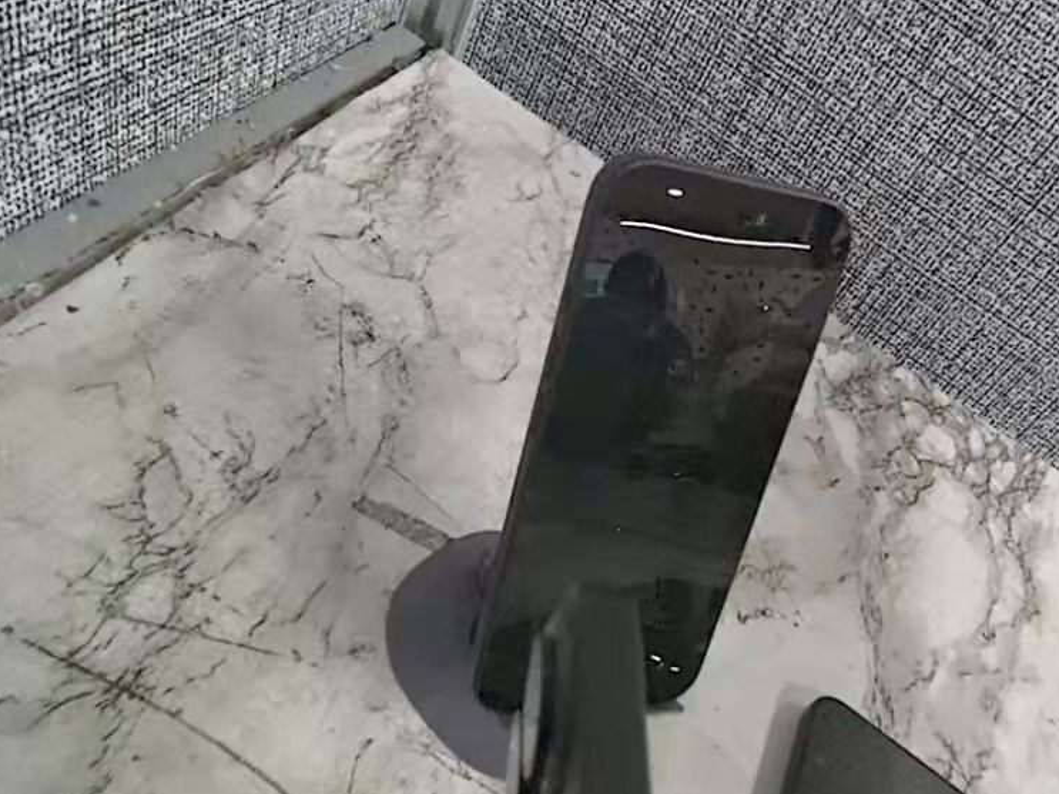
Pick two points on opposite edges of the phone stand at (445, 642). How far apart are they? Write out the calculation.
Actual size ≈ 6.5 cm
Opposite edges: (441, 547), (451, 752)
Apparent size = √((451 - 441)² + (752 - 547)²) = 205 px
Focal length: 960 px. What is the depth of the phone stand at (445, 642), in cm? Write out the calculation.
Depth = focal length · actual size / apparent size = 960 · 6.5 / 205 = 30.4 cm
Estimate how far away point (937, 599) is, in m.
0.440
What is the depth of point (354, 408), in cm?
36.0
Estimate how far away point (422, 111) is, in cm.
51.0
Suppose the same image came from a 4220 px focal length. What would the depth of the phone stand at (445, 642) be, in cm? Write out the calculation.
Depth = focal length · actual size / apparent size = 4220 · 6.5 / 205 = 133.8 cm
